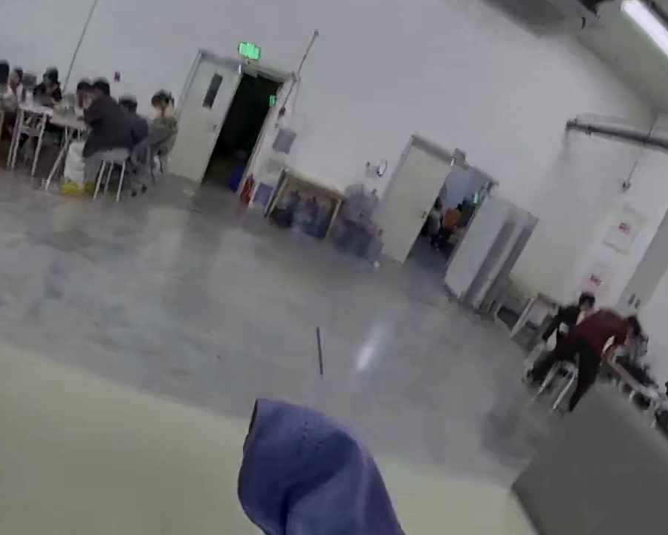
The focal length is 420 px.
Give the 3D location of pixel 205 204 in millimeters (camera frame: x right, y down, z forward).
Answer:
(-1710, -893, 5574)

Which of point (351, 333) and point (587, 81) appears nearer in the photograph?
point (351, 333)

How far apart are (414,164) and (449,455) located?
5.53 metres

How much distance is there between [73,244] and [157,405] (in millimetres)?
2404

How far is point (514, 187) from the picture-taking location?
23.751 feet

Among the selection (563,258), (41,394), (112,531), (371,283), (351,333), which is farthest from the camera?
(563,258)

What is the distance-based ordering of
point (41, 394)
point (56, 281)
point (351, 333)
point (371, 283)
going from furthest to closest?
point (371, 283)
point (351, 333)
point (56, 281)
point (41, 394)

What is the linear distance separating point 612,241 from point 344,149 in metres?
5.12

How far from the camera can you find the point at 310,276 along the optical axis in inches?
175.42

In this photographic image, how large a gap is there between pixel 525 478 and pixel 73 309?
225.4cm

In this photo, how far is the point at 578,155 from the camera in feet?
23.46

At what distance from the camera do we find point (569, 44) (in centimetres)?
645.3

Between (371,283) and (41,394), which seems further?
(371,283)

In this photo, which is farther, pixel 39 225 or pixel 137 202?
pixel 137 202

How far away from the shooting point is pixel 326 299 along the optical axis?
3.91m

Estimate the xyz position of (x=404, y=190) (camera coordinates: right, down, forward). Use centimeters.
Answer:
(118.0, -132.4, 707.6)

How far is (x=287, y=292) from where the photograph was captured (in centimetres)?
365.3

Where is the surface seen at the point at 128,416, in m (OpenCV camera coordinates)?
(-0.476, 0.327, 0.854)

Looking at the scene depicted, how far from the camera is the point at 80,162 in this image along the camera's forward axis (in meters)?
3.76

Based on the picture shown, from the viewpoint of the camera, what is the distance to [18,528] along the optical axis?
0.47m

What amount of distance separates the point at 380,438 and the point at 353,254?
4488mm

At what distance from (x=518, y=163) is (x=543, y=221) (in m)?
1.22

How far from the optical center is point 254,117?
6694 mm
